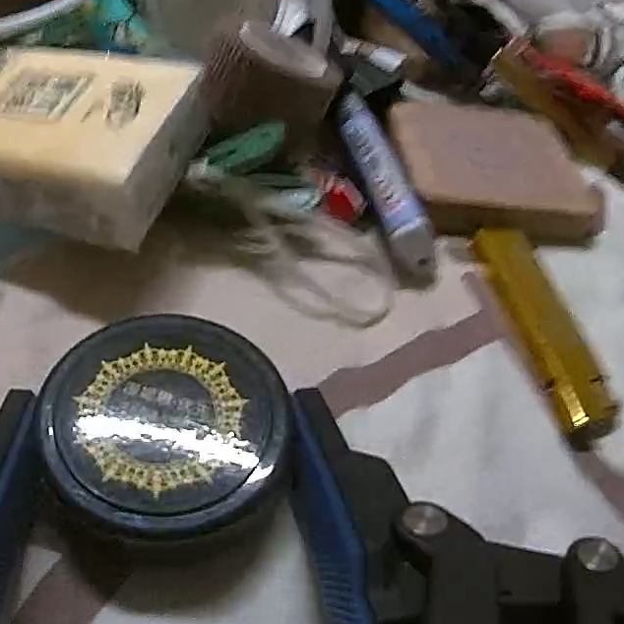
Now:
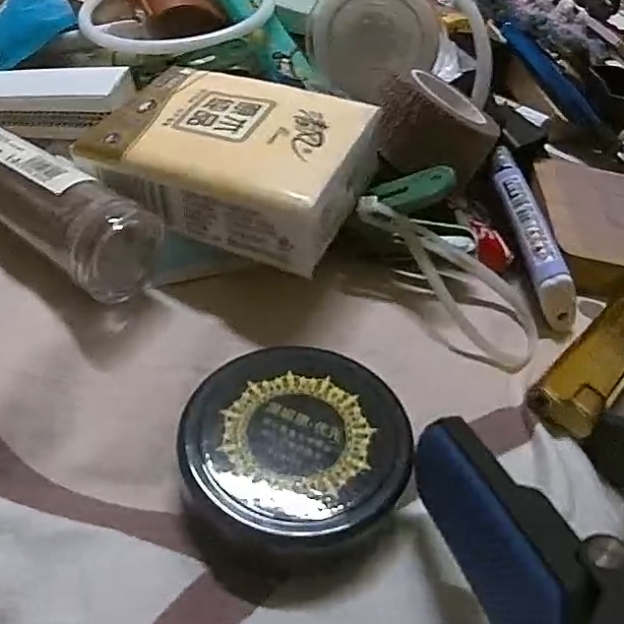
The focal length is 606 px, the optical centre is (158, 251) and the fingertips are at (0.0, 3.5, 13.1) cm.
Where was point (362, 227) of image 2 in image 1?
[194, 194]
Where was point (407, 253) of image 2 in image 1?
[242, 215]
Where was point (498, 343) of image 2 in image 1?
[347, 299]
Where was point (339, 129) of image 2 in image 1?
[156, 96]
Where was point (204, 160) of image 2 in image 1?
[21, 144]
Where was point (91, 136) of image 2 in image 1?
out of view
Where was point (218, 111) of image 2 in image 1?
[35, 92]
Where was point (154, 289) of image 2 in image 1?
out of view
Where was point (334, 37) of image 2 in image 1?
[167, 0]
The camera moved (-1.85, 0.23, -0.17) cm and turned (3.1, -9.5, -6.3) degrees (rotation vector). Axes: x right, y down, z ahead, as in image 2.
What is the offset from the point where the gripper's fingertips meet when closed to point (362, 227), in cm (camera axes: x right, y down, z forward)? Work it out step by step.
In image 1: (194, 194)
Lens distortion: too large to triangulate
Depth by eye ≈ 16.2 cm
Right of the camera ≈ 5.7 cm
Down from the camera ≈ -0.7 cm
From the fingertips = (right, down, depth) - fingertips = (5.7, -0.7, 16.2) - (0.0, 3.5, 13.1) = (5.7, -4.2, 3.1) cm
Between the fingers? no
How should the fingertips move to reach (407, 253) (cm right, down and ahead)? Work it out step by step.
In image 1: (242, 215)
Lens distortion: too large to triangulate
Depth by eye ≈ 16.6 cm
Right of the camera ≈ 7.3 cm
Down from the camera ≈ 0.1 cm
From the fingertips = (right, down, depth) - fingertips = (7.3, 0.1, 16.6) - (0.0, 3.5, 13.1) = (7.3, -3.4, 3.5) cm
Between the fingers? no
